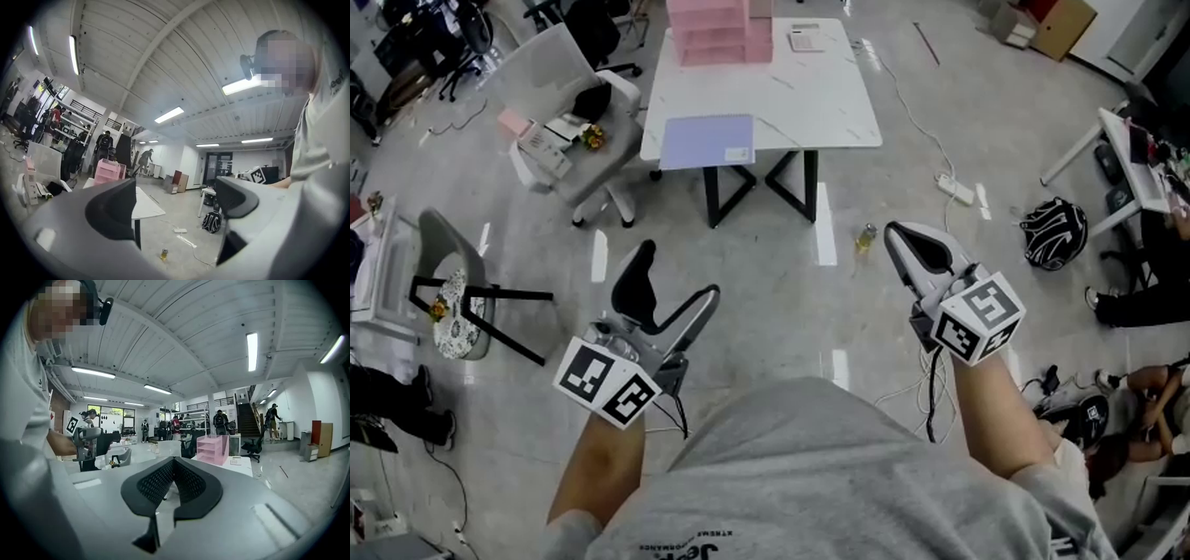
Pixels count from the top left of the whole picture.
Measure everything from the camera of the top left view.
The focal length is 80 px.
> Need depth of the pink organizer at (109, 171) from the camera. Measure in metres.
About 0.646 m.
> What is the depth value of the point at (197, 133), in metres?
About 3.808 m.
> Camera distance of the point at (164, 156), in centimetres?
About 484.2 cm.
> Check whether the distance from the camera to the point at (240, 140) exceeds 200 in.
No.
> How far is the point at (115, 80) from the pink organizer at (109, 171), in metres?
About 2.505 m.
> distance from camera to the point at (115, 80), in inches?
About 68.0 in.
